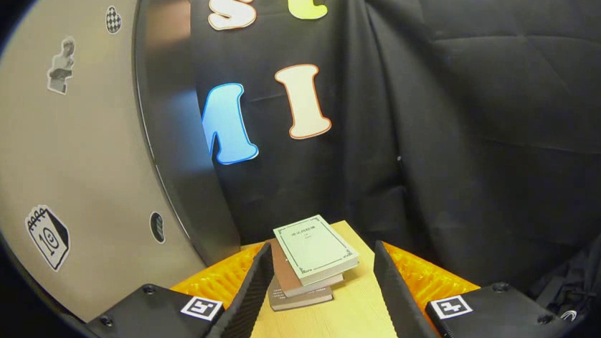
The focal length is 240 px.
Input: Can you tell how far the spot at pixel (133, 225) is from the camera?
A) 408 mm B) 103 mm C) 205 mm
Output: C
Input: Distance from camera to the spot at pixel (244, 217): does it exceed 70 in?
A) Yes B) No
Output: B
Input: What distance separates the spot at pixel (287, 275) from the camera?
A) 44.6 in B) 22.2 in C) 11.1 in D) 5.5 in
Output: B
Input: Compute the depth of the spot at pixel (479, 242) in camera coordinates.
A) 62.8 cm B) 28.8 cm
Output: A
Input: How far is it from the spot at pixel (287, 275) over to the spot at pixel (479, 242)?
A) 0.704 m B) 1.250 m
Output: A
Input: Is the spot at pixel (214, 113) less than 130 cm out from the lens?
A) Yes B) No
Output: A
